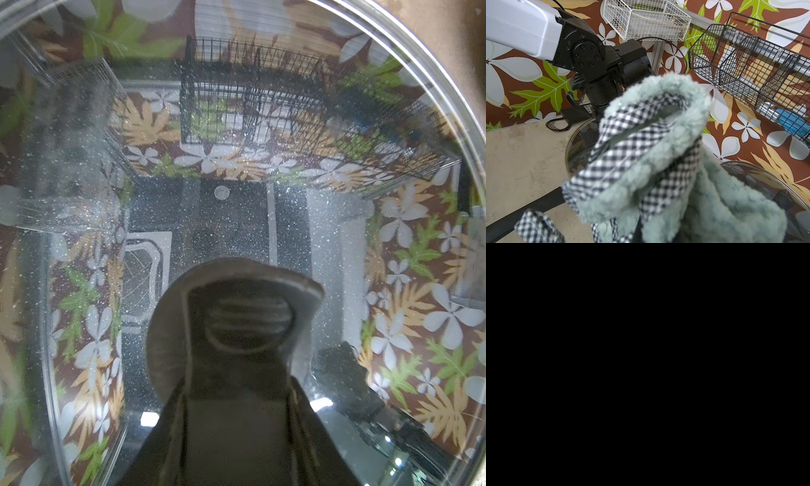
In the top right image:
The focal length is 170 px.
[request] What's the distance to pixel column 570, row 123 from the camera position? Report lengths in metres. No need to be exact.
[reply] 0.62 metres
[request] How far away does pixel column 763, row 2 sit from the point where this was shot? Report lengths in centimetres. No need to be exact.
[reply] 45 centimetres
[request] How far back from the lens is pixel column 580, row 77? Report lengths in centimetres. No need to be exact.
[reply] 26 centimetres
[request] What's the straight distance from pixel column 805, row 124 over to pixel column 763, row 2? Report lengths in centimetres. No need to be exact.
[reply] 33 centimetres
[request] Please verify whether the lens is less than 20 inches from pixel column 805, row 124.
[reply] yes
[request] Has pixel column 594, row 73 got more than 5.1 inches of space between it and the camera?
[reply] yes
